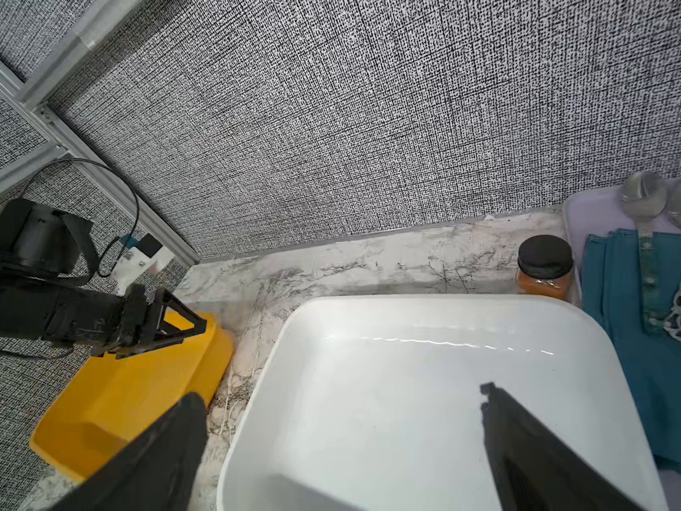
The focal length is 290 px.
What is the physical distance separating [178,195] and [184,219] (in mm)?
82

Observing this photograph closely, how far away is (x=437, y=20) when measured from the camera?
1.156 ft

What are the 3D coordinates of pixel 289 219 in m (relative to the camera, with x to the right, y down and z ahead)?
(-0.122, -0.082, 0.682)

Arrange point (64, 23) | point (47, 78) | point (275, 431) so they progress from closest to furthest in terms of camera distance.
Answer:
point (275, 431)
point (64, 23)
point (47, 78)

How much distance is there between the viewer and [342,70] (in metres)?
0.428

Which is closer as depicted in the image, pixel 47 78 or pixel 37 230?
pixel 37 230

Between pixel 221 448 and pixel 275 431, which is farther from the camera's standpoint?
pixel 221 448

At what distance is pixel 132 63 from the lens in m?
0.526

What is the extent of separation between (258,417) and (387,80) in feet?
1.526

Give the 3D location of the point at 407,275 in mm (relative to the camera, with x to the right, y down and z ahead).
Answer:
(112, 30, 475)

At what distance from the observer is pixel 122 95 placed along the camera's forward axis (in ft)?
1.920

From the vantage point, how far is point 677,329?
0.878 feet

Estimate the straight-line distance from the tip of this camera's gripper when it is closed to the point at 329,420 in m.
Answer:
0.316

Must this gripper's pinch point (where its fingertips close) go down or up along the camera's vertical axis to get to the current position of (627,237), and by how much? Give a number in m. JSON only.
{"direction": "up", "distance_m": 0.068}

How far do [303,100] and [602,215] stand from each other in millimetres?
465

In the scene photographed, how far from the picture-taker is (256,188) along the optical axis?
0.652 metres

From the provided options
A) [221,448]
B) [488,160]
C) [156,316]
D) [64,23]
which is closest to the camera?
[156,316]

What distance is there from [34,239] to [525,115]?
58.9 centimetres

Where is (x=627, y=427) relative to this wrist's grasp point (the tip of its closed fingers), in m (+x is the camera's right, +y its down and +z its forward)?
(0.201, 0.064, 0.106)

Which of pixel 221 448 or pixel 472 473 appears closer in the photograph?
pixel 472 473

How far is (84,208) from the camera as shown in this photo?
2.317 feet

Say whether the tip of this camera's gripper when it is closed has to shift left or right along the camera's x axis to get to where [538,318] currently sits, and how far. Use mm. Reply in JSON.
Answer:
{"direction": "right", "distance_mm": 196}

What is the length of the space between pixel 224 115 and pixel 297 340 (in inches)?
16.56

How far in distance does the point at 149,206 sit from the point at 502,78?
902 millimetres

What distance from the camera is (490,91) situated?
38.9 centimetres

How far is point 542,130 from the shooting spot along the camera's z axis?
40.0 centimetres

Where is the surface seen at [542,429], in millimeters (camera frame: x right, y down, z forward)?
(52, 42, 75)
